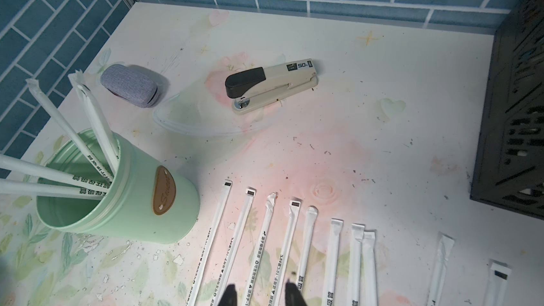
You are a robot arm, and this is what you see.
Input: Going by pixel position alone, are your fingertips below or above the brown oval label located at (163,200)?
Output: Below.
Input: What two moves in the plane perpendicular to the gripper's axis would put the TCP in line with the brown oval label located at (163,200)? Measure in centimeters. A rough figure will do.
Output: Left: 12 centimeters, then down: 7 centimeters.
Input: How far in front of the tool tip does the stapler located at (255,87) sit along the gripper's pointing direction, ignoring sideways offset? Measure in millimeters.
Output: ~307 millimeters.
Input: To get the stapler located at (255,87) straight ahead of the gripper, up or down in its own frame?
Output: Up.
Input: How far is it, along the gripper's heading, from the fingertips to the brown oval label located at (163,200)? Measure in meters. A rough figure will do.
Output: ~0.16 meters.
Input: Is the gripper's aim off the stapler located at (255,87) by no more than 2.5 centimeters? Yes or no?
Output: No.
